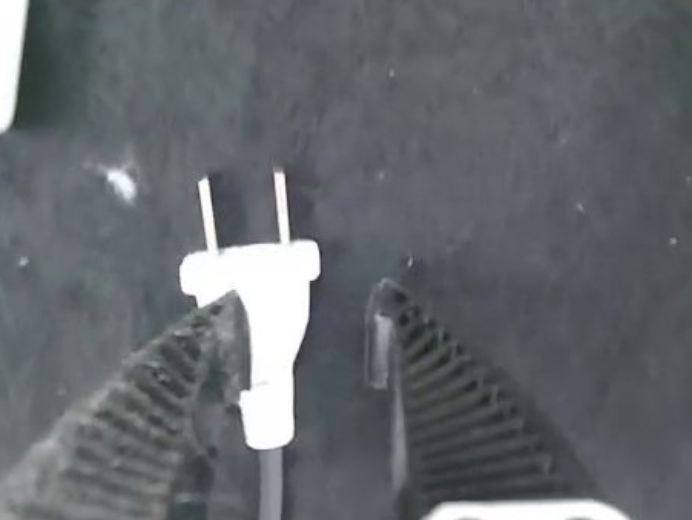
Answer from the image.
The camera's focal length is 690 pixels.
(1) If I drew a straight line from the plug @ column 250, row 283 to the spot at pixel column 200, row 29, how long would it be (mm)?
Solution: 43
(2) What's the length of the vector from the spot at pixel column 421, row 3 to the spot at pixel column 352, row 267 (mm)?
Solution: 48
(3) Let me check the distance from the spot at pixel column 148, row 293 to the spot at pixel column 97, row 353. I need it in mm.
Solution: 15
(4) the camera and the plug @ column 250, row 283 less than 240 mm apart? True or false?
Solution: true
(5) Under 70 mm from the camera, the spot at pixel column 352, row 267? True or false?
Solution: false
(6) Depth to the spot at pixel column 284, row 129, please. I need it in mm.
Solution: 119
(7) How far is the spot at pixel column 148, row 293 from me, looking through this camera (mm)?
Solution: 126
(8) Depth reading at the spot at pixel column 97, row 353 (mm)?
Solution: 129
